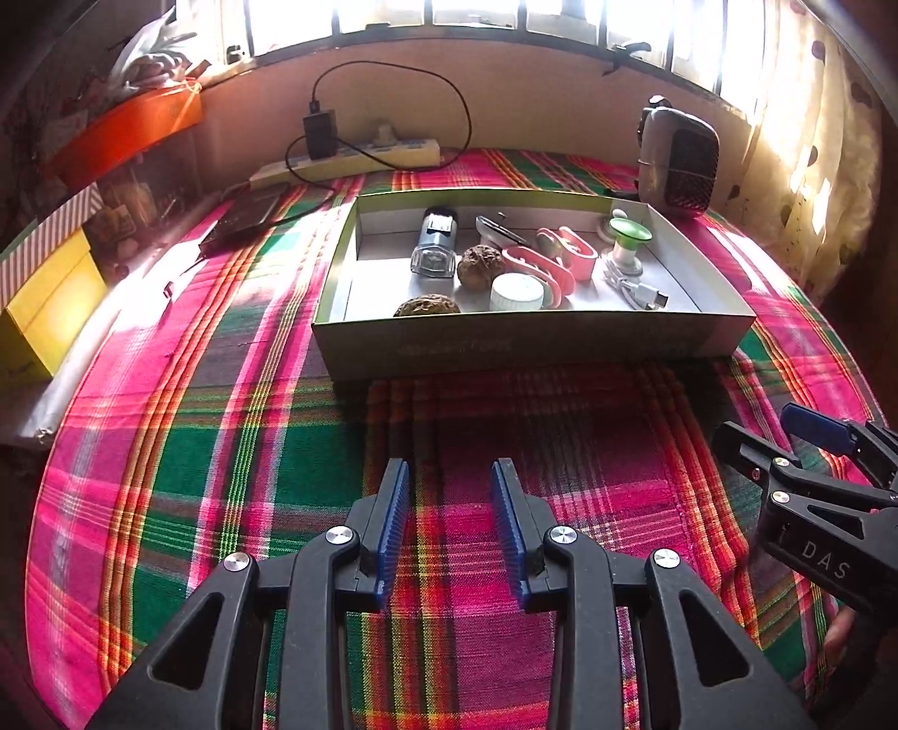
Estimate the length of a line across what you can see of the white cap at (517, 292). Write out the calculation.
Physical size ≈ 2.8 cm
Edge pixels: (490, 292), (544, 292)
Apparent size = 544 - 490 = 54 px
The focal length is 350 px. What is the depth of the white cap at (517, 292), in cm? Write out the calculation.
Depth = focal length × physical size / apparent size = 350 × 2.8 / 54 = 18.1 cm
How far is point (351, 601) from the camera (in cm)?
6.5
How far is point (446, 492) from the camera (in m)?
0.125
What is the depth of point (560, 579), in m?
0.067
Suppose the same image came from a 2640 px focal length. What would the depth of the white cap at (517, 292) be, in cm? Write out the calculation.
Depth = focal length × physical size / apparent size = 2640 × 2.8 / 54 = 136.9 cm
